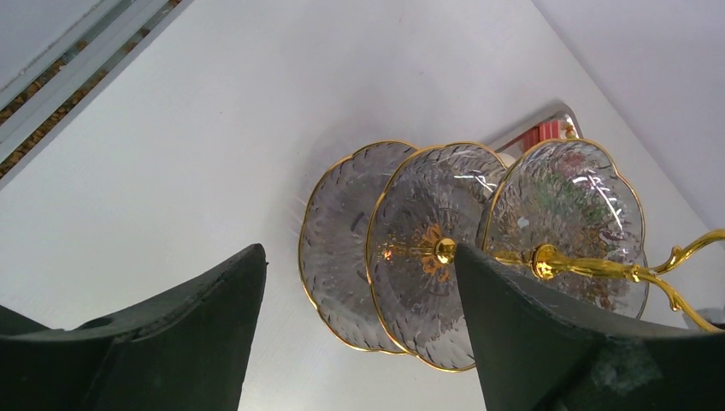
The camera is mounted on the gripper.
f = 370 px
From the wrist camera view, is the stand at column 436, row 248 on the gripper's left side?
no
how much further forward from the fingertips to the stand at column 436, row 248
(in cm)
7.2
